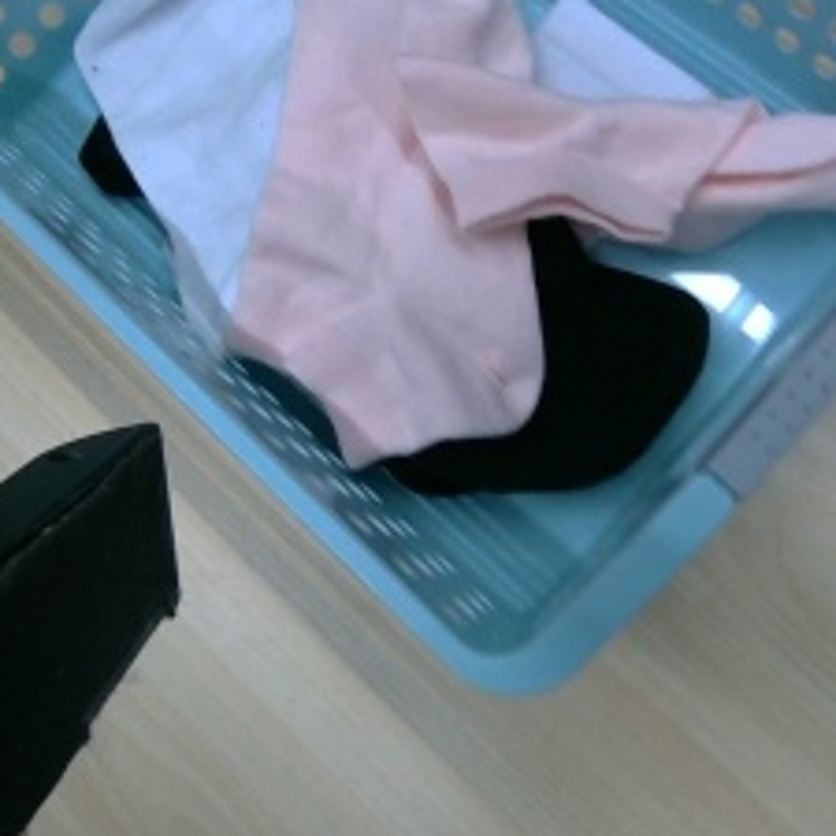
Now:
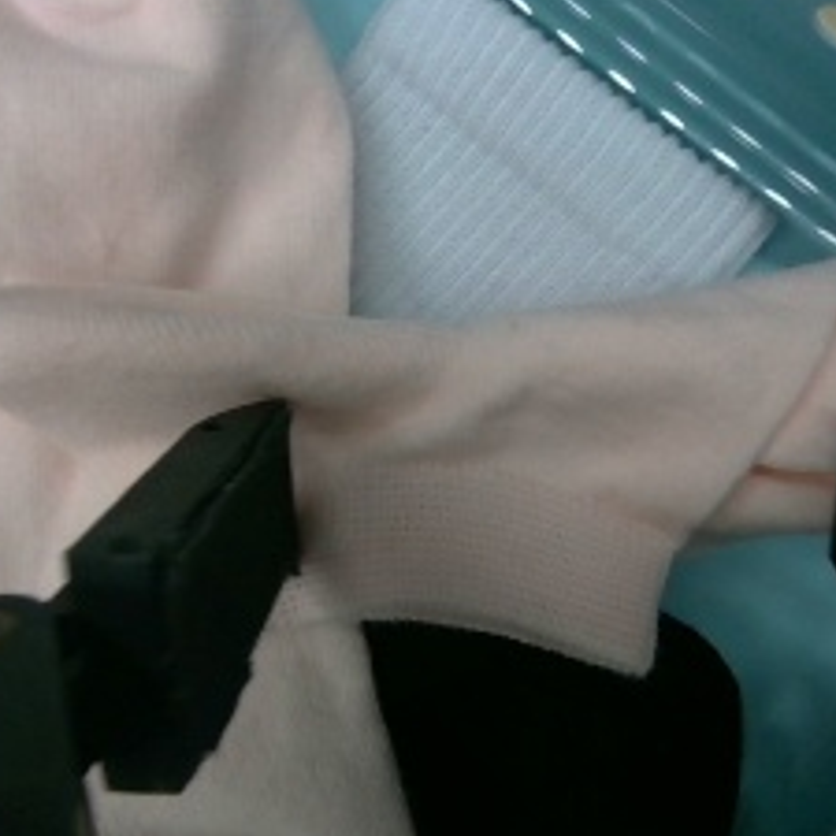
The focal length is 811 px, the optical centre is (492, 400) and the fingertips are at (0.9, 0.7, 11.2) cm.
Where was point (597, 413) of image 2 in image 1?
[645, 141]
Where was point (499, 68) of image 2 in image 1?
[598, 37]
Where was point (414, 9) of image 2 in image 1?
[561, 14]
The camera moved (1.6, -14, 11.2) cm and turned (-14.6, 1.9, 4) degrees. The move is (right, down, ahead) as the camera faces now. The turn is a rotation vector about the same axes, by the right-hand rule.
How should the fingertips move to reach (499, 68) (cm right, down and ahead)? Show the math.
Same point in image 1: (598, 37)
Lens distortion: small
Without the rotation = (598, 37) rotated by (14.6, -1.9, -4) degrees = (548, -255)
Parallax in y = -255 − 68 = -323 px
Pixels from centre = -255 − 400 = -655 px
Depth = (focal length × move down − pixels from centre × move ahead) ÷ parallax = (811 × (-14) − (-655) × 11.2) ÷ (-323) = (-11354 − (-7336)) ÷ (-323) = -4018 ÷ (-323) = 12.4 cm
Right of the camera = (x − centre x) × depth ÷ focal length = (499 − 492) × 12.4 ÷ 811 = 0.1 cm
Down from the camera = (y − centre y) × depth ÷ focal length = (68 − 400) × 12.4 ÷ 811 = -5.1 cm
From the fingertips = (right, down, depth) − fingertips = (0.1, -5.1, 12.4) − (0.9, 0.7, 11.2) = (-0.8, -5.8, 1.2) cm
Would closing now pinch that exact spot? no
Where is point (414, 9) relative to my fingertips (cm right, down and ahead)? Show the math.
Same point in image 1: (561, 14)
Lens distortion: small
Without the rotation = (561, 14) rotated by (14.6, -1.9, -4) degrees = (504, -284)
Parallax in y = -284 − 9 = -293 px
Pixels from centre = -284 − 400 = -684 px
Depth = (focal length × move down − pixels from centre × move ahead) ÷ parallax = (811 × (-14) − (-684) × 11.2) ÷ (-293) = (-11354 − (-7660.8)) ÷ (-293) = -3693.2 ÷ (-293) = 12.6 cm
Right of the camera = (x − centre x) × depth ÷ focal length = (414 − 492) × 12.6 ÷ 811 = -1.2 cm
Down from the camera = (y − centre y) × depth ÷ focal length = (9 − 400) × 12.6 ÷ 811 = -6.1 cm
From the fingertips = (right, down, depth) − fingertips = (-1.2, -6.1, 12.6) − (0.9, 0.7, 11.2) = (-2.1, -6.8, 1.4) cm
Would closing now pinch that exact spot? no
